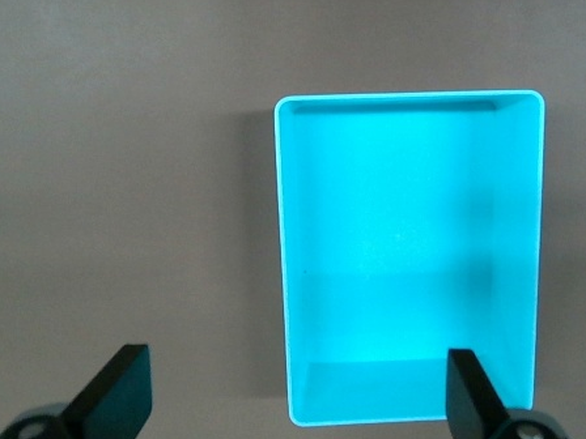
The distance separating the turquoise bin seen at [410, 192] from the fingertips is 0.399 m.
